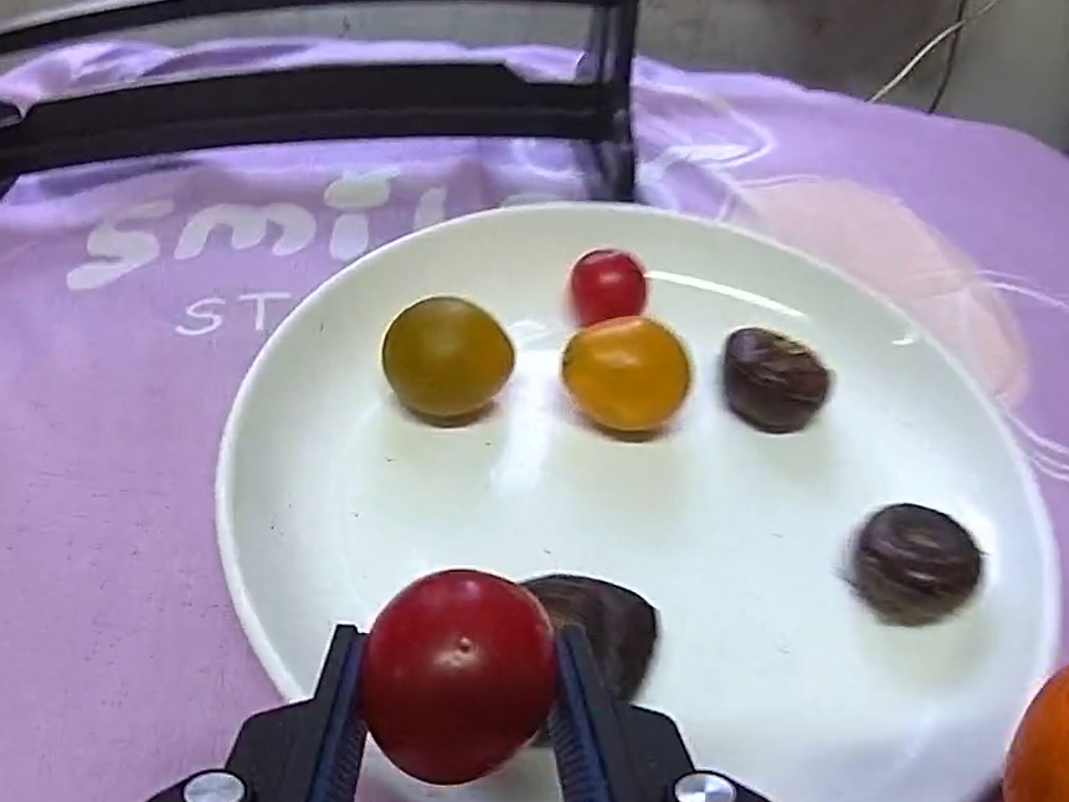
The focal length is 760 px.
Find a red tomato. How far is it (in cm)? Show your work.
Location: (456, 684)
Edge pixels: (360, 677), (555, 677)
Apparent span = 555 - 360 = 195 px
Real span ≈ 2.9 cm
Distance from the camera = focal length × real span / apparent span = 760 × 2.9 / 195 = 11.3 cm
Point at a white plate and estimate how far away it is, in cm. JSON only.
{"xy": [870, 729], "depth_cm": 17.9}
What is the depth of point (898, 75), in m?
0.844
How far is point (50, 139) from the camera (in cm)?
33.3
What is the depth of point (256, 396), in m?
0.221
